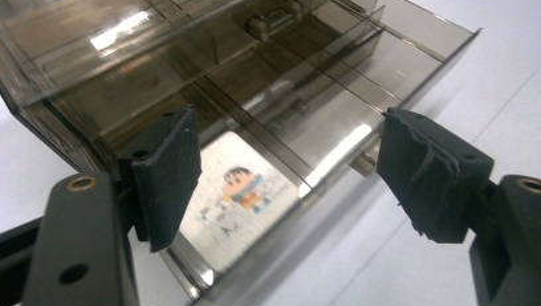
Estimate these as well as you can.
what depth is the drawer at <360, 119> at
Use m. About 0.221m.
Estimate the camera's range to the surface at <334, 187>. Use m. I'd estimate 0.194m.
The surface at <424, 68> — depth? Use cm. Depth: 25.2cm.
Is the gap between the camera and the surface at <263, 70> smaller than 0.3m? yes
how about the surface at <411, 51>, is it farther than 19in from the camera no
